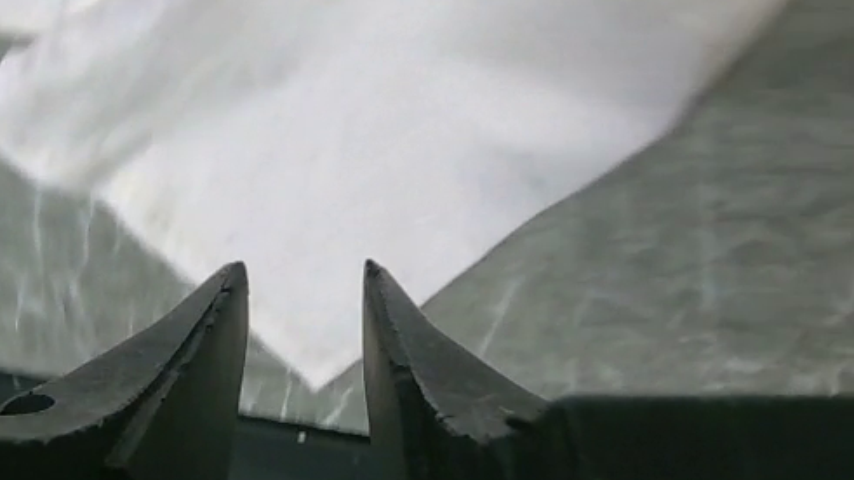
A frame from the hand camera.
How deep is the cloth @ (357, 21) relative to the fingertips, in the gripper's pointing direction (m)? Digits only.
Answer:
0.102
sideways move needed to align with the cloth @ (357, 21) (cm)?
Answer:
1.4 right
